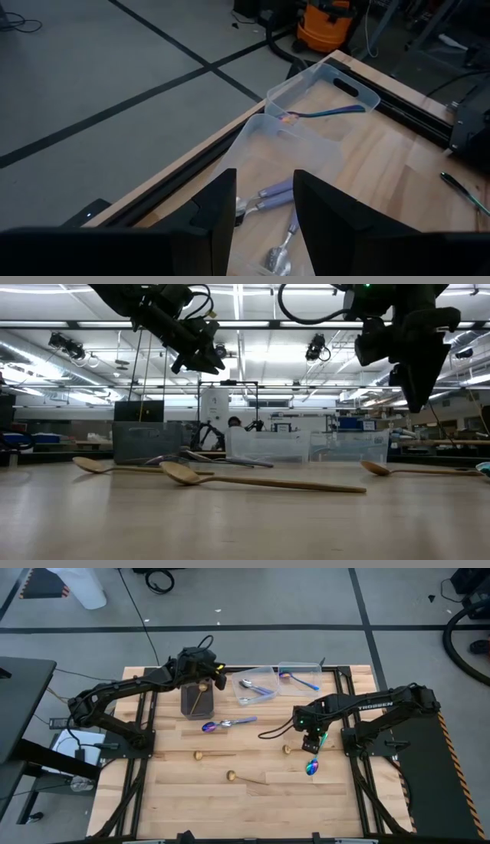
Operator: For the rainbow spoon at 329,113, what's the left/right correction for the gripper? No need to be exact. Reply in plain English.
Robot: Roughly 6 inches right for the rainbow spoon at 329,113.
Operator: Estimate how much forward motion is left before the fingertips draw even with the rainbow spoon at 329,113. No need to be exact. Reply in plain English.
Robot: 14 inches along the approach axis.
